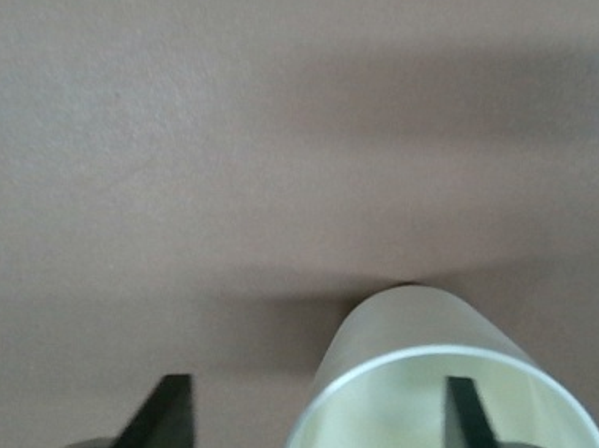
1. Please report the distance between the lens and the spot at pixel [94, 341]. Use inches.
Approx. 8.9 inches
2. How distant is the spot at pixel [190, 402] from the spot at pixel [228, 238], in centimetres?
Approx. 6.6 centimetres
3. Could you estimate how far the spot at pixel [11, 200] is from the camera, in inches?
Approx. 8.6 inches
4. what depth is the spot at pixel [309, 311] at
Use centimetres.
Approx. 21.7 centimetres
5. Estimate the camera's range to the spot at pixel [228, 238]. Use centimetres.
Approx. 21.5 centimetres
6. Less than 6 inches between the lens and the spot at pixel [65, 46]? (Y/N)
N
